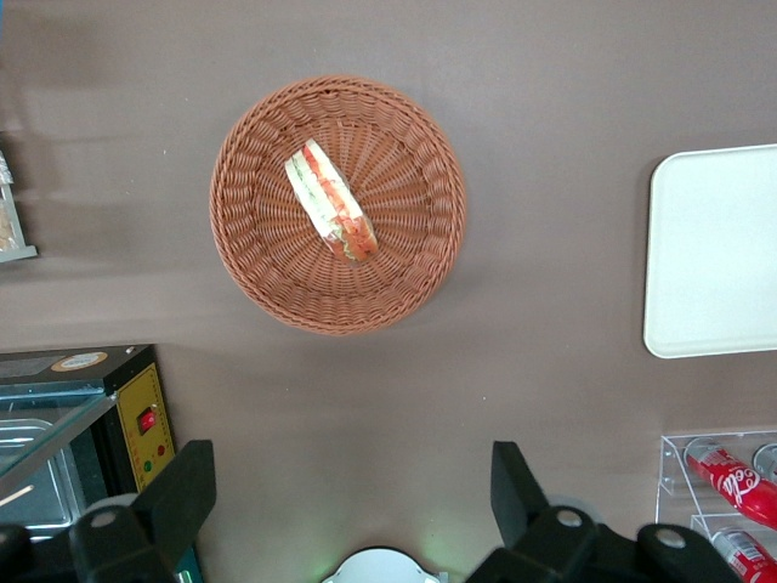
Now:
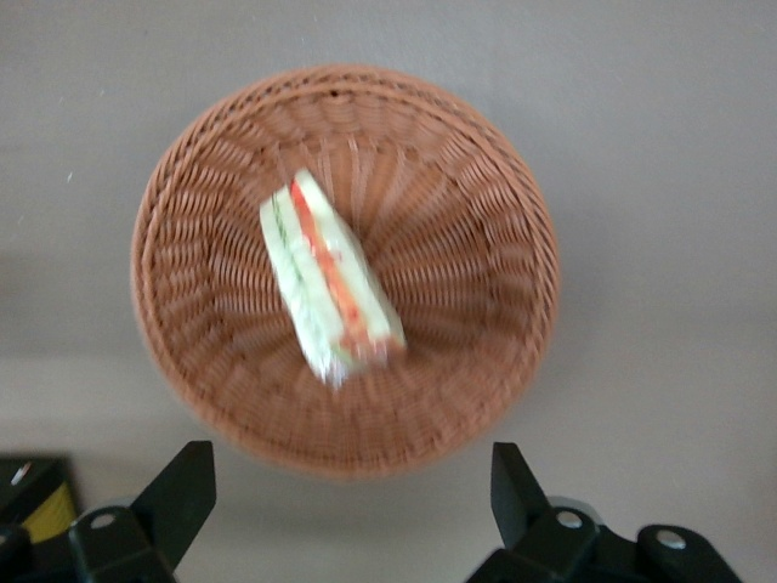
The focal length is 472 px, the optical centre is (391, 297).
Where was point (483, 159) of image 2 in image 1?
[415, 126]
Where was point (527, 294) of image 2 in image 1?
[448, 209]
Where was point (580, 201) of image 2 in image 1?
[481, 153]
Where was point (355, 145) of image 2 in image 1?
[341, 124]
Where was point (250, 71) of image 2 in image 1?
[276, 82]
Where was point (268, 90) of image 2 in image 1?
[290, 91]
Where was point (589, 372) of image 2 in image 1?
[499, 267]
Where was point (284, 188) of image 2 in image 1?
[299, 151]
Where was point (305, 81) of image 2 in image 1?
[310, 85]
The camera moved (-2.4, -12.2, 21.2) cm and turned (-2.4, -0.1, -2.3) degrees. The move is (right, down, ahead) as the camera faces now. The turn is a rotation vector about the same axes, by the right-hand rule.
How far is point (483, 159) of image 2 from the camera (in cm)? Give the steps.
In image 1: (415, 126)
Lens distortion: small
With the camera's turn undone = (415, 126) rotated by (2.4, 0.1, 2.3) degrees = (424, 104)
Parallax in x = 424 - 483 = -59 px
Pixels from centre = 424 - 391 = 33 px
Depth = (focal length * move right - pixels from centre * move ahead) / parallax = (472 * (-2.4) - 33 * 21.2) / (-59) = (-1132.8 - 699.6) / (-59) = -1832.4 / (-59) = 31.1 cm
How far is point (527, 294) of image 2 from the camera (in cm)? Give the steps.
In image 1: (448, 209)
Lens distortion: small
With the camera's turn undone = (448, 209) rotated by (2.4, 0.1, 2.3) degrees = (453, 191)
Parallax in y = 191 - 294 = -103 px
Pixels from centre = 191 - 297 = -106 px
Depth = (focal length * move down - pixels from centre * move ahead) / parallax = (472 * (-12.2) - (-106) * 21.2) / (-103) = (-5758.4 - (-2247.2)) / (-103) = -3511.2 / (-103) = 34.1 cm
